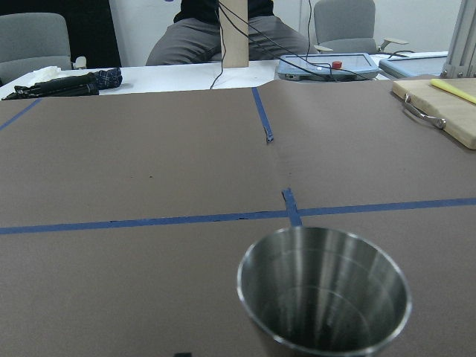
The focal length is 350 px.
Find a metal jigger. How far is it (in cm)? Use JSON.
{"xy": [323, 298], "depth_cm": 17.6}
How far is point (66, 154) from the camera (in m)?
0.45
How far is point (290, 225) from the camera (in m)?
0.31
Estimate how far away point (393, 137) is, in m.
0.45
